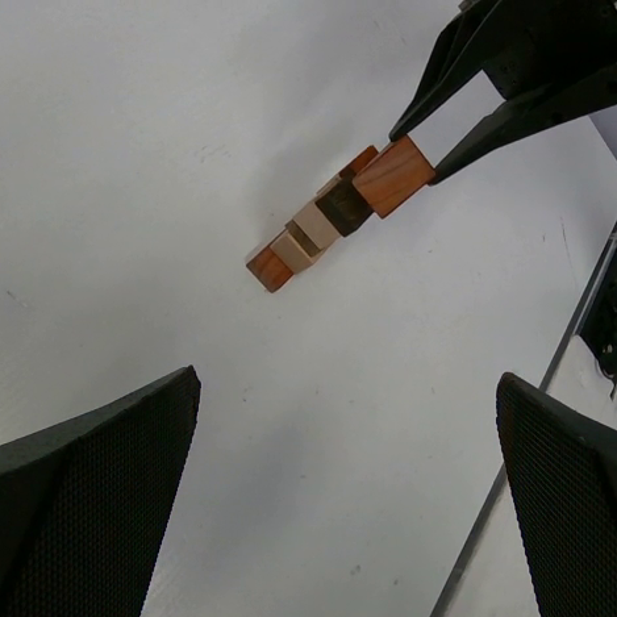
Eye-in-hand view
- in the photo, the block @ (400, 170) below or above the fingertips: Above
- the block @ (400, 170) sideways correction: Right: 2.4 centimeters
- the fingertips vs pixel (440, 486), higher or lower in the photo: Higher
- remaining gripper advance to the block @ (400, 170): 17.5 centimeters
